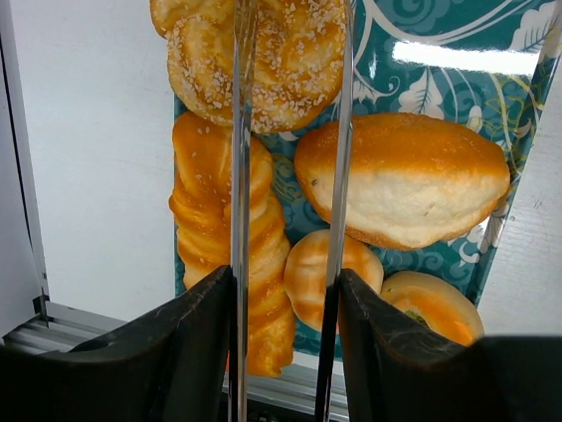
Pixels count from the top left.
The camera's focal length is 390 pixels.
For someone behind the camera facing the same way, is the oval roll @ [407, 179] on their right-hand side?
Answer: yes
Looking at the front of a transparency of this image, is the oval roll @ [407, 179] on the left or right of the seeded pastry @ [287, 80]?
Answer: right
